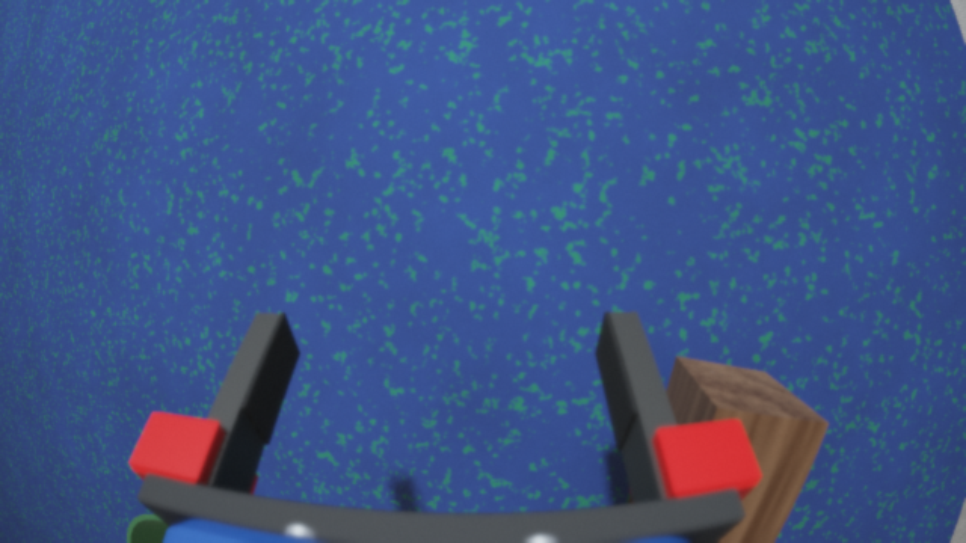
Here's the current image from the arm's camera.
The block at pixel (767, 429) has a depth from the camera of 9.1 centimeters.
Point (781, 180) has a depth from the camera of 12.6 centimeters.
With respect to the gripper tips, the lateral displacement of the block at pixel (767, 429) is 7.9 centimeters right.
